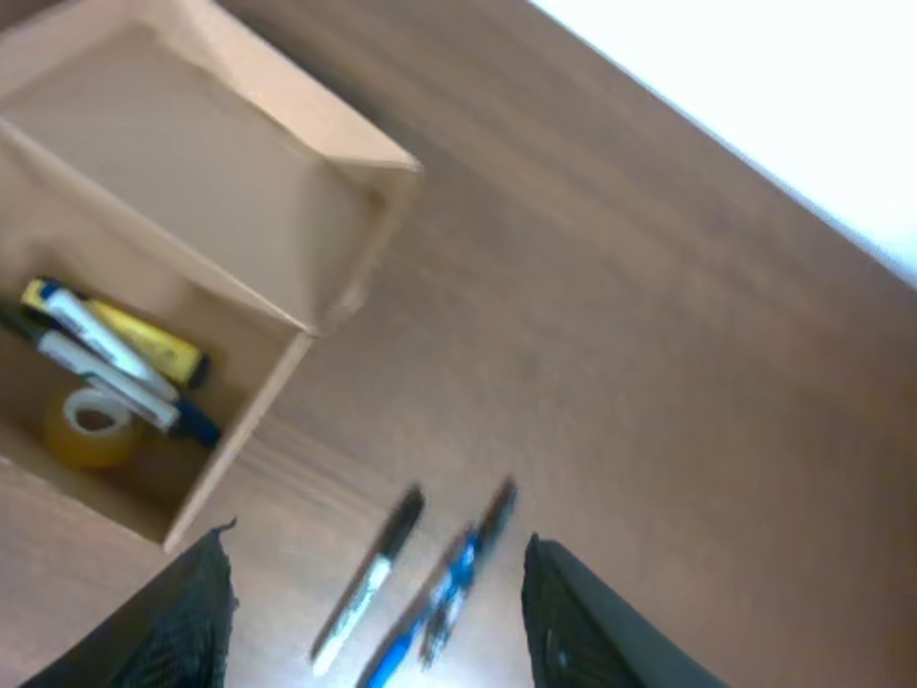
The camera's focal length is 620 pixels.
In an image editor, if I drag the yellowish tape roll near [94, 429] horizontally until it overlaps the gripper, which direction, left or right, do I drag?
Right
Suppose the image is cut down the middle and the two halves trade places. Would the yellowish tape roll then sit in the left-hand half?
No
